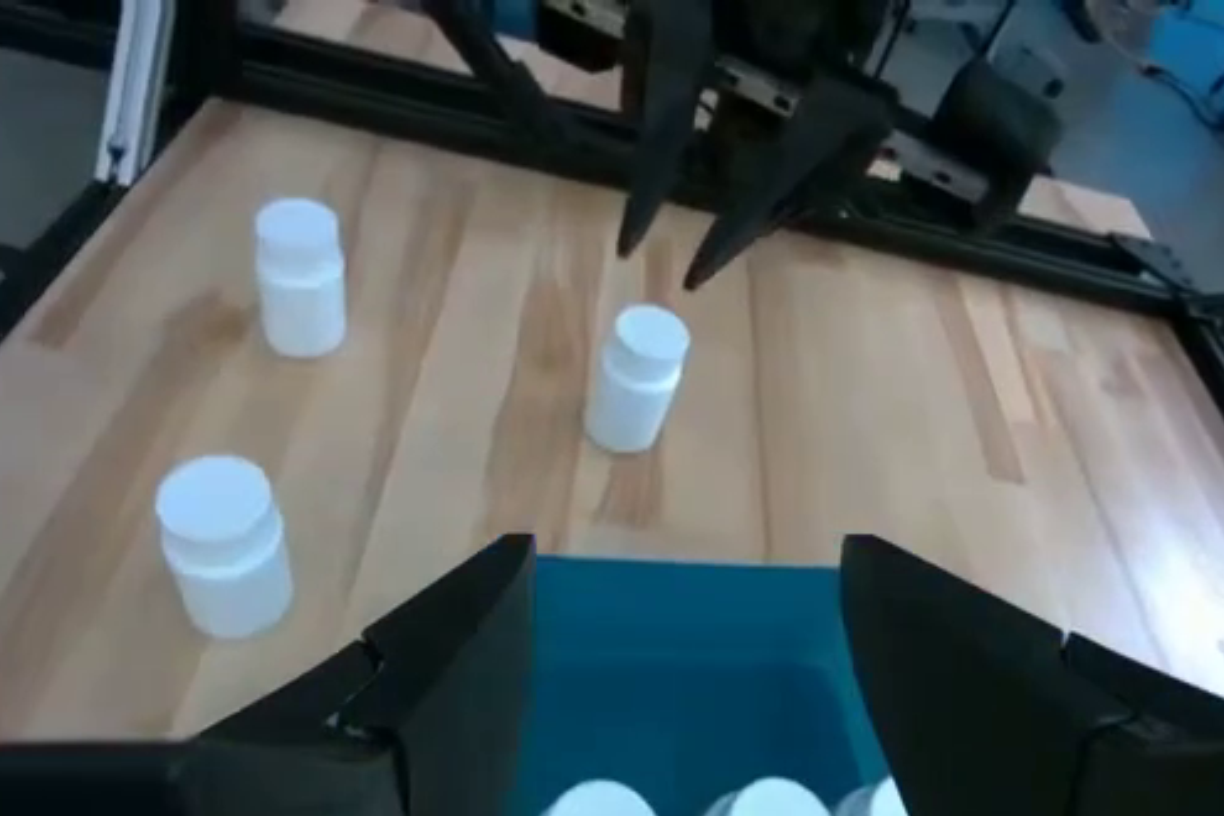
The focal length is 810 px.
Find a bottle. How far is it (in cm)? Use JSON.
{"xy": [636, 372], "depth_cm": 37.5}
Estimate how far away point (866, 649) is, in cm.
9.8
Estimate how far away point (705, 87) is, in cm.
25.6
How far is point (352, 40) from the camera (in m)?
0.608
